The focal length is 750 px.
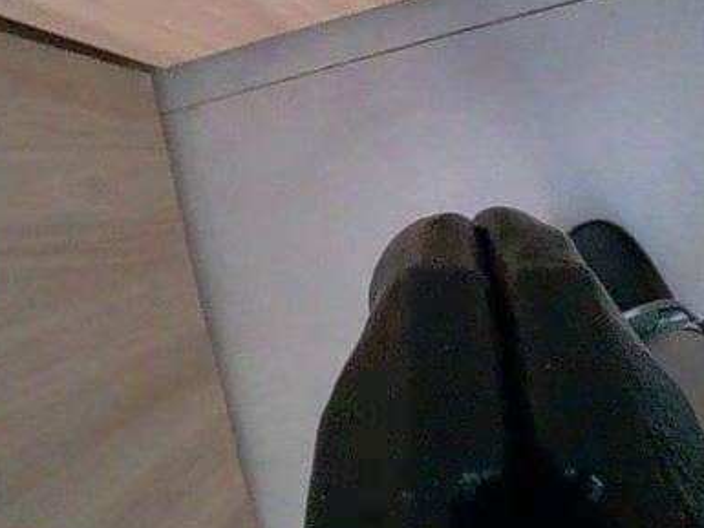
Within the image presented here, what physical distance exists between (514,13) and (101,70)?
0.344 metres

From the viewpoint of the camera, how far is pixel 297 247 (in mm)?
679

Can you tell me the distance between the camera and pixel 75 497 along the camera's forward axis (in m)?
0.471

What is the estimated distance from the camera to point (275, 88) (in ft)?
2.169

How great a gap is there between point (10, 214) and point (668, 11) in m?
0.520

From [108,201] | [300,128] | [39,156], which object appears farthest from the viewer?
[300,128]

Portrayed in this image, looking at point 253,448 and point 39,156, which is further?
point 253,448

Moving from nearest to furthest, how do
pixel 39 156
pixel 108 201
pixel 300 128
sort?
pixel 39 156
pixel 108 201
pixel 300 128

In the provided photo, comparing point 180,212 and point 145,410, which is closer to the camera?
point 145,410

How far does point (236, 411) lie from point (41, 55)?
363 mm

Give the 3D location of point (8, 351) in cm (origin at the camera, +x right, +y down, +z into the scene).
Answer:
(-19.5, 4.9, 43.8)

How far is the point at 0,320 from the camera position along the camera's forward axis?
1.429ft

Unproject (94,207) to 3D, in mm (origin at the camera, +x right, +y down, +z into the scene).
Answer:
(-187, -42, 542)

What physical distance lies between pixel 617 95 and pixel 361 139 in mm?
227

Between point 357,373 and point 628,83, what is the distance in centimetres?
59.6

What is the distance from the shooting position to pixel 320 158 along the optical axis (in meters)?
0.661

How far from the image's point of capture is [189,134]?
685mm

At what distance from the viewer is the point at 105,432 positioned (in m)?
0.512

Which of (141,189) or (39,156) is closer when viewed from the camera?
(39,156)

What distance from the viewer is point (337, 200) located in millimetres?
664

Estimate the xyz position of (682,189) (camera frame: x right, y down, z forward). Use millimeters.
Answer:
(281, -63, 595)

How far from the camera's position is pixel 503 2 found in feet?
1.976

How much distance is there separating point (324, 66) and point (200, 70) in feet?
0.387
